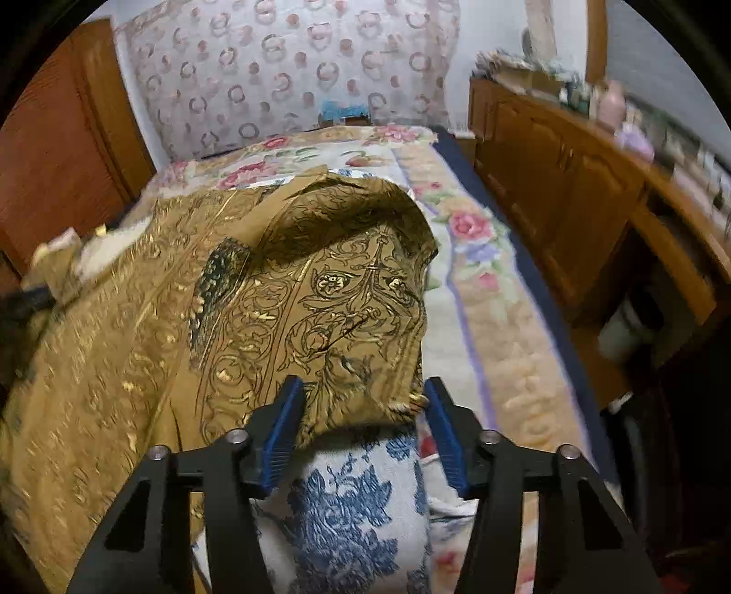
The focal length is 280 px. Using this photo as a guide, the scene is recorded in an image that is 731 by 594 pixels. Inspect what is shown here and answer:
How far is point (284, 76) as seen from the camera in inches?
52.01

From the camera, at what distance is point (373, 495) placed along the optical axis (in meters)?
0.097

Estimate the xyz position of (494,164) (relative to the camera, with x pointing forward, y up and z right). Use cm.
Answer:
(144.9, 89.9, 78.0)

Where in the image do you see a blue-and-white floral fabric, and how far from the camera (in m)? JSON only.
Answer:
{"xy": [347, 511], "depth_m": 0.094}

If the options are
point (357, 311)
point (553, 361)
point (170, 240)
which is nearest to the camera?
point (357, 311)

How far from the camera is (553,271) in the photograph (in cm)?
110.6

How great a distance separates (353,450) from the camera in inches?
4.19

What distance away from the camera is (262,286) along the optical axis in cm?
15.0

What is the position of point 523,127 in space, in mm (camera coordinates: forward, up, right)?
(1027, 908, 774)

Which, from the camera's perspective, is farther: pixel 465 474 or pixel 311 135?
pixel 311 135

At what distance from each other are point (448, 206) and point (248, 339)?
63.1cm

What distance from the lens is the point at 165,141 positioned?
4.888 feet

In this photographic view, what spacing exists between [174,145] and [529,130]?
91.47 inches

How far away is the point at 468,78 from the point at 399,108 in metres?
0.548

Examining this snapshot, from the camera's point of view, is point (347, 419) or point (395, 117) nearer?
point (347, 419)

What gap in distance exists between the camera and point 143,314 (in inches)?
6.01

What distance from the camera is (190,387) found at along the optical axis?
119mm

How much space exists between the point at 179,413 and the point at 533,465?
0.147 m
